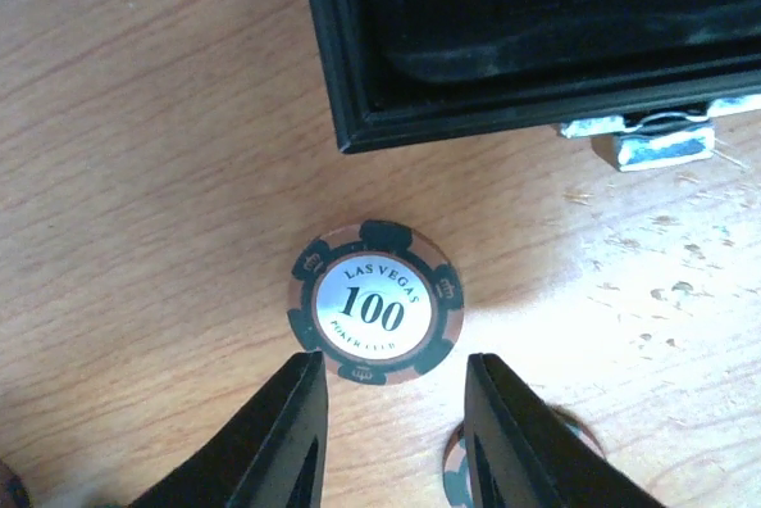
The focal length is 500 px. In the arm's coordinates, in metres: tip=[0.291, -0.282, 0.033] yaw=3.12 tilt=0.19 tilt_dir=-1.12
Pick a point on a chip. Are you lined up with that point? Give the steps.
Chip: pixel (377, 296)
Where the gripper would land: (404, 333)
Offset right in the picture ~ -0.006 m
Offset up in the picture ~ 0.009 m
Picture right, in the arm's axes = (cos(yaw), sin(yaw)) = (cos(3.12), sin(3.12)) = (-1.000, 0.022)
Picture up, in the arm's axes = (-sin(yaw), cos(yaw)) = (-0.022, -1.000)
Move = offset right * picture right + offset up * picture up = -0.006 * (-1.000, 0.022) + 0.009 * (-0.022, -1.000) = (0.006, -0.009) m
Target = tip + move = (0.291, -0.282) + (0.006, -0.009) = (0.297, -0.291) m
Length of the move = sqrt(0.006**2 + (-0.009)**2) = 0.011 m
Lined up (within 0.02 m)? 0.011 < 0.02, so yes
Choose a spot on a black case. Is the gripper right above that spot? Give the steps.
Black case: pixel (601, 42)
Where the gripper would land: (404, 333)
Offset right in the picture ~ 0.027 m
Offset up in the picture ~ 0.061 m
Picture right, in the arm's axes = (cos(yaw), sin(yaw)) = (cos(3.12), sin(3.12)) = (-1.000, 0.022)
Picture up, in the arm's axes = (-sin(yaw), cos(yaw)) = (-0.022, -1.000)
Move = offset right * picture right + offset up * picture up = 0.027 * (-1.000, 0.022) + 0.061 * (-0.022, -1.000) = (-0.028, -0.060) m
Target = tip + move = (0.291, -0.282) + (-0.028, -0.060) = (0.263, -0.342) m
Length of the move = sqrt((-0.028)**2 + (-0.060)**2) = 0.066 m
Lined up (within 0.02 m)? 0.066 >= 0.02, so no
